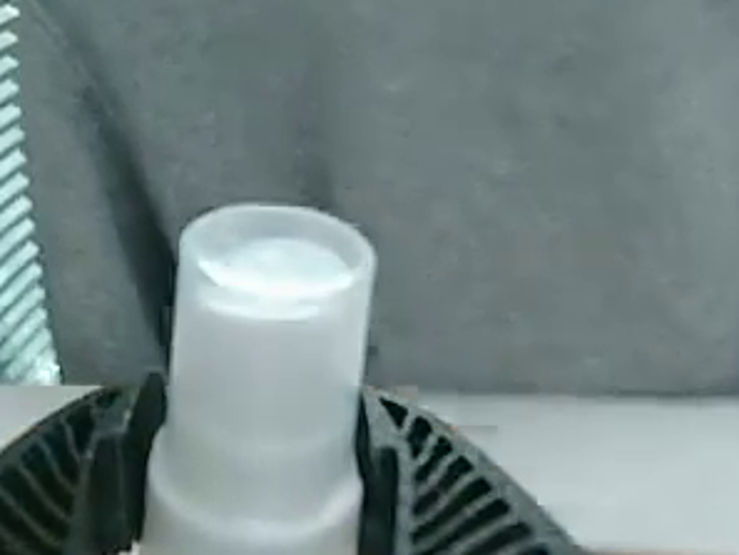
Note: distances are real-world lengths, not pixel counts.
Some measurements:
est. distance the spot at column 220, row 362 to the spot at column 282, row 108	0.37 m
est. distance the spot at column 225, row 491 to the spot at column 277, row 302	0.02 m
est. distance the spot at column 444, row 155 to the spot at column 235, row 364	0.35 m
